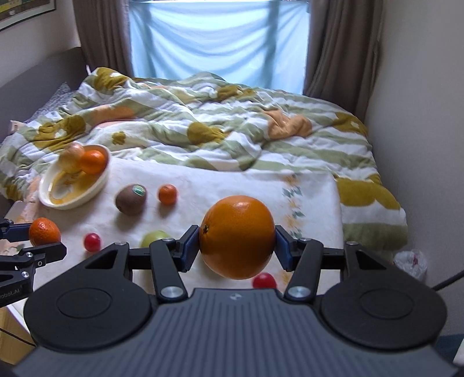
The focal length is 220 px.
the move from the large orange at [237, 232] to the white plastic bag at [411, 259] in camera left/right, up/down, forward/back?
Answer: Right by 592 millimetres / down by 245 millimetres / forward by 390 millimetres.
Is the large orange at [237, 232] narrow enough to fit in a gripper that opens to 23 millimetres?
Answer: No.
